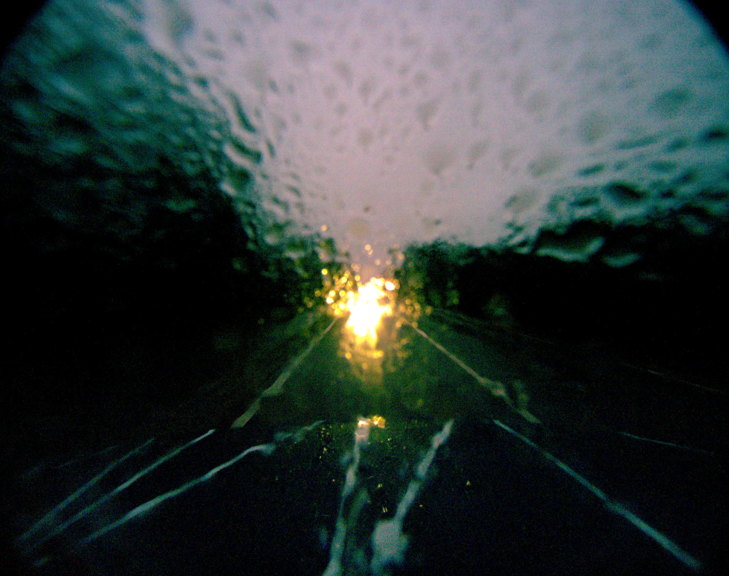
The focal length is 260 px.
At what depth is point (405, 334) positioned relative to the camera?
355 inches

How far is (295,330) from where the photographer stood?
1179cm

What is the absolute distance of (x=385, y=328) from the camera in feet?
35.6

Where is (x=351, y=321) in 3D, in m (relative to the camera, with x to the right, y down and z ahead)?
(-0.72, 1.56, 13.17)

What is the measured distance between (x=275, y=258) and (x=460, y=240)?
160ft

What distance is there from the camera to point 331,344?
784 centimetres

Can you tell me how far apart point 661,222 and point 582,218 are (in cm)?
3037

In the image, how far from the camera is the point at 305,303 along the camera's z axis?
3192 cm

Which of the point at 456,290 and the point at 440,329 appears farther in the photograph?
the point at 456,290

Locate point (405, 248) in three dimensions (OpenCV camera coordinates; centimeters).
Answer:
(1203, -1284, 7836)

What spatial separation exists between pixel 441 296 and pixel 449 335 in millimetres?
23515

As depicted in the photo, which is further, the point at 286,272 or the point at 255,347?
the point at 286,272

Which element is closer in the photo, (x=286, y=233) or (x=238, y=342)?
(x=238, y=342)

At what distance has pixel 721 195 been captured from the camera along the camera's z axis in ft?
48.6

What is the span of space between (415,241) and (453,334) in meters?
66.2

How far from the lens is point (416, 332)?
374 inches

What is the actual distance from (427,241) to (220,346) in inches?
2451

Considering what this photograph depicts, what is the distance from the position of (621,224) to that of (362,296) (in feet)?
83.9

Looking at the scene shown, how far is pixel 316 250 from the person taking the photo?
7799cm

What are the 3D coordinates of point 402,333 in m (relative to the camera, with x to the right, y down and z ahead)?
(1.34, 1.57, 9.39)

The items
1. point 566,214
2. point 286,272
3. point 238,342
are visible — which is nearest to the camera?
point 238,342

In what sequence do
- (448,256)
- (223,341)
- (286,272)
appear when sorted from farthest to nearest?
1. (448,256)
2. (286,272)
3. (223,341)

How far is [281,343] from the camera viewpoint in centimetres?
903
